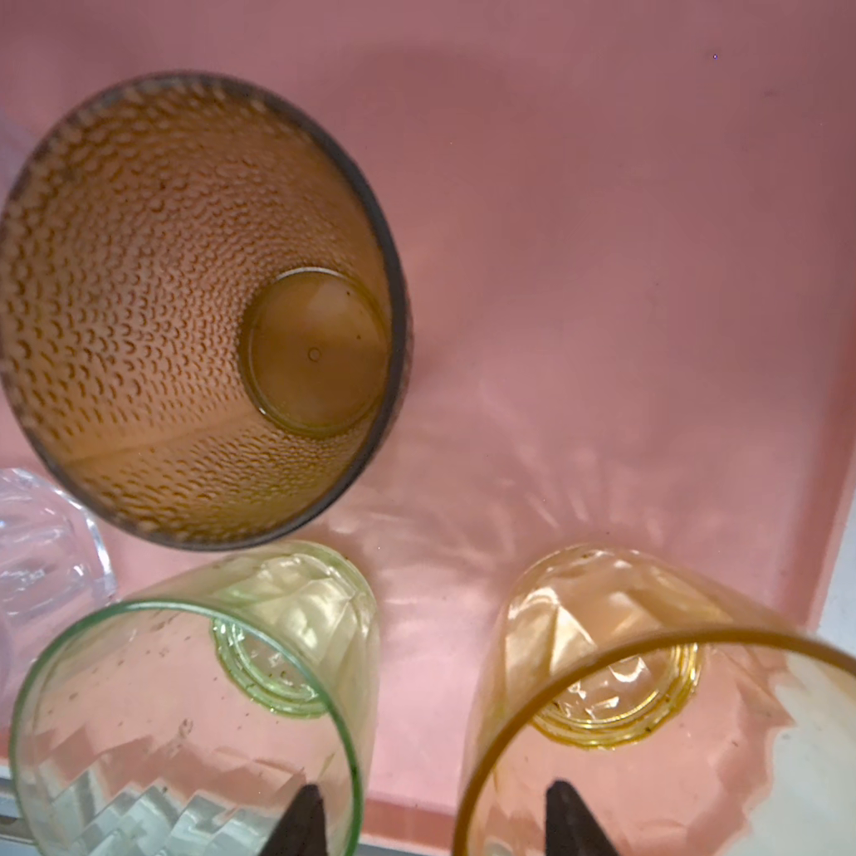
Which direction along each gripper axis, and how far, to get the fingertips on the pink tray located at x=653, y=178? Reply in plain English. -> 0.066m right, 0.092m up and 0.114m forward in the gripper frame.
